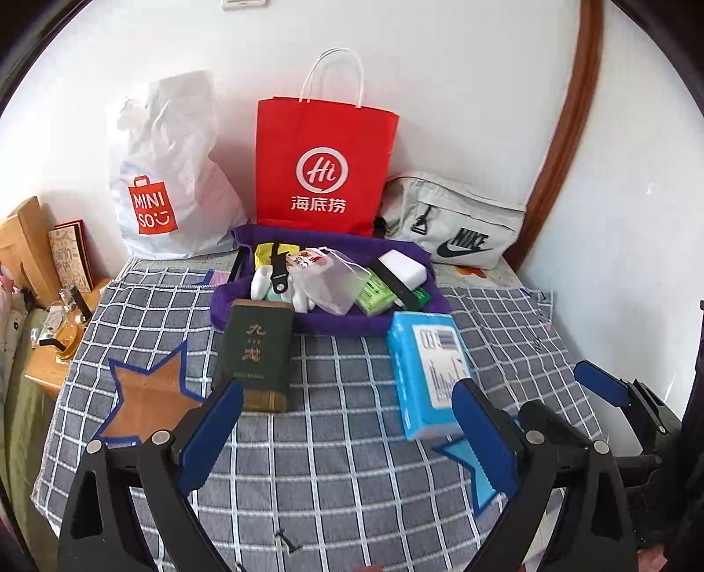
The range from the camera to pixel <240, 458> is 24.0 cm.
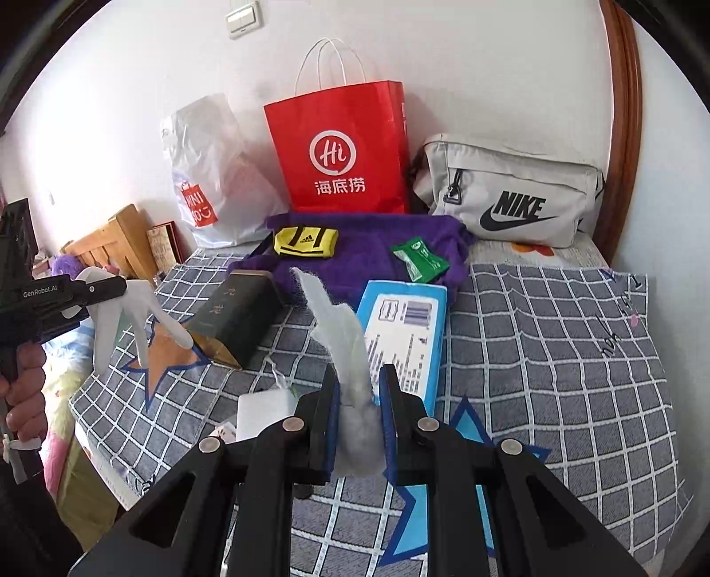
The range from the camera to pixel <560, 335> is 27.6 cm.
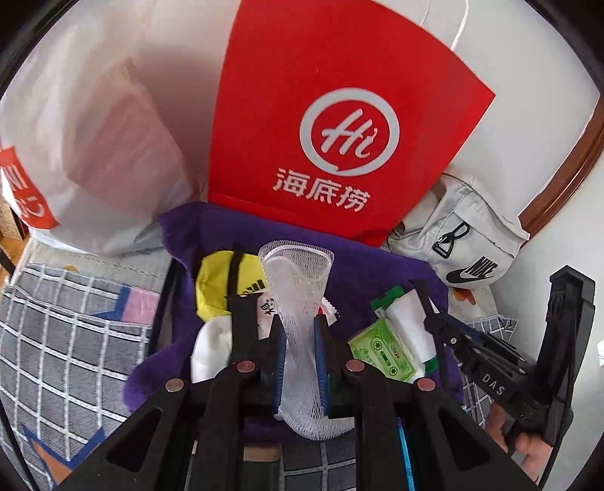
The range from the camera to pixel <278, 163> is 20.1 cm.
